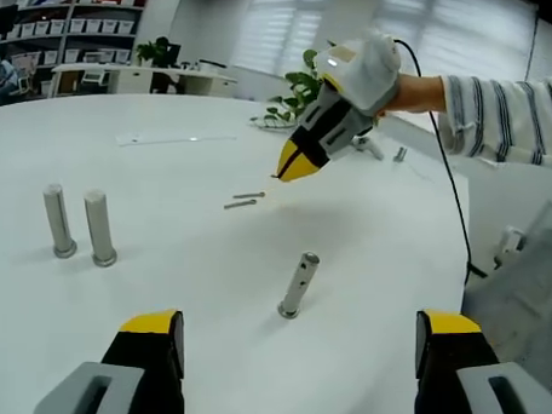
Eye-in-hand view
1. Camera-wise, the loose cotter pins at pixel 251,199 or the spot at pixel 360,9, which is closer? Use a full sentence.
Depth-wise, of the loose cotter pins at pixel 251,199 and the spot at pixel 360,9, the nearer is the loose cotter pins at pixel 251,199.
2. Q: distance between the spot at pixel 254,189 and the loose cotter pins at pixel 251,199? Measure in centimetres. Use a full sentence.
The spot at pixel 254,189 and the loose cotter pins at pixel 251,199 are 3.4 centimeters apart.
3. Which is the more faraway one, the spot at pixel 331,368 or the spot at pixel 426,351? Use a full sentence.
Checking the spot at pixel 331,368 against the spot at pixel 426,351, the farther from the camera turns out to be the spot at pixel 331,368.
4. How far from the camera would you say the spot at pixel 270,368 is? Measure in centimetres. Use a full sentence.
The camera sees the spot at pixel 270,368 at a depth of 15.7 centimeters.
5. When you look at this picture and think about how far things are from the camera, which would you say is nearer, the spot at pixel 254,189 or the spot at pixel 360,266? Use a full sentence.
For the spot at pixel 254,189 versus the spot at pixel 360,266, closer to the camera is the spot at pixel 360,266.
